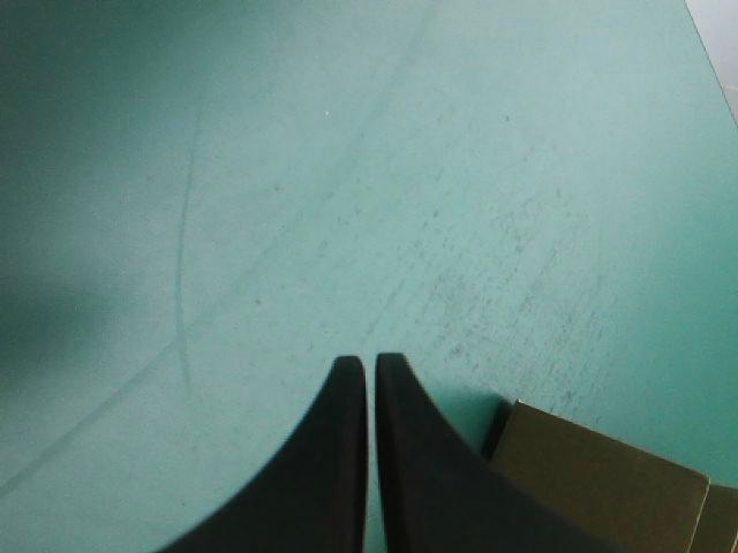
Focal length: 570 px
<question>What is the true 3D distance from the spot at (637, 528) to the spot at (114, 356)?
A. 2.5 inches B. 4.9 inches C. 9.7 inches</question>
<answer>C.</answer>
<question>between the spot at (408, 181) and the spot at (114, 356) which is further from camera
A. the spot at (114, 356) B. the spot at (408, 181)</question>
<answer>B.</answer>
<question>the depth at the spot at (99, 74)?
A. 5.1 inches B. 8.4 inches</question>
<answer>B.</answer>
<question>So how far away from us is the spot at (368, 177) in this picture?
A. 11.4 inches B. 4.1 inches C. 6.8 inches</question>
<answer>A.</answer>
<question>Work out whether the spot at (637, 528) or the spot at (626, 230) is the more distant one.
A. the spot at (626, 230) B. the spot at (637, 528)</question>
<answer>A.</answer>
<question>What's the as-the-crow-flies distance from the spot at (626, 230) to the spot at (368, 177)?
A. 26.8 inches B. 9.8 inches C. 44.1 inches D. 16.2 inches</question>
<answer>B.</answer>
<question>How far is it from the spot at (99, 74) over to the spot at (408, 181)?
A. 9.8 inches B. 6.1 inches</question>
<answer>B.</answer>
